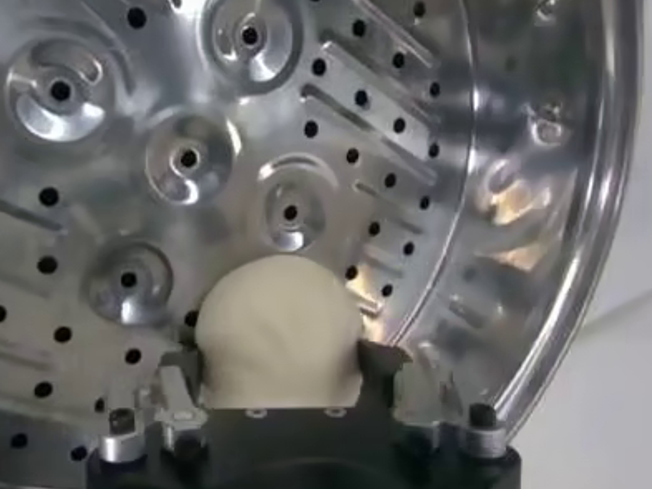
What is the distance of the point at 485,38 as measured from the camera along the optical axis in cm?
25.1

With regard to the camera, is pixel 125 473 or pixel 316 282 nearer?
pixel 125 473

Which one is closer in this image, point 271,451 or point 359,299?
point 271,451

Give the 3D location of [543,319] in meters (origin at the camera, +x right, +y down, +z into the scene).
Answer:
(0.087, 0.030, 0.237)

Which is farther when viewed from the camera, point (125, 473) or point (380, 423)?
point (380, 423)

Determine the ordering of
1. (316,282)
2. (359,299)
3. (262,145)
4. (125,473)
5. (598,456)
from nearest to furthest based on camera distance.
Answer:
(125,473), (262,145), (316,282), (359,299), (598,456)

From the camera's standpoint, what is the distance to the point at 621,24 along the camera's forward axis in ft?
0.665

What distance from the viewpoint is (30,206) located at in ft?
0.580

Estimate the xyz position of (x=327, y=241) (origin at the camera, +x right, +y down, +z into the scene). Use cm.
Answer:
(0.0, -0.2, 24.4)

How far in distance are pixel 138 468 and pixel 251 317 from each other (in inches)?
3.85

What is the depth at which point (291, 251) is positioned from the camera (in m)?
0.236

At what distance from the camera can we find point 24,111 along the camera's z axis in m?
0.167

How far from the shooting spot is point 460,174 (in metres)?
0.274

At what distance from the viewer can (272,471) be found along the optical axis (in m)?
0.137

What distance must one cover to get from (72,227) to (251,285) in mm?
79

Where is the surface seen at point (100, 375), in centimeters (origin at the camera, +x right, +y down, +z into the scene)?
(-8.8, 5.1, 20.7)

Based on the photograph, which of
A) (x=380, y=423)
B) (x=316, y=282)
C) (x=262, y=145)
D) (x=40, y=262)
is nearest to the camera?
(x=380, y=423)

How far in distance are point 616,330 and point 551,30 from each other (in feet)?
1.640

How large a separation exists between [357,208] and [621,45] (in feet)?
0.373

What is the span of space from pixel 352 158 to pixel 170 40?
9.4 centimetres

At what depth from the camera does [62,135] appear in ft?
0.576

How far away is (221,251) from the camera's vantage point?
219mm

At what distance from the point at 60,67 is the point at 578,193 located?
0.199 meters
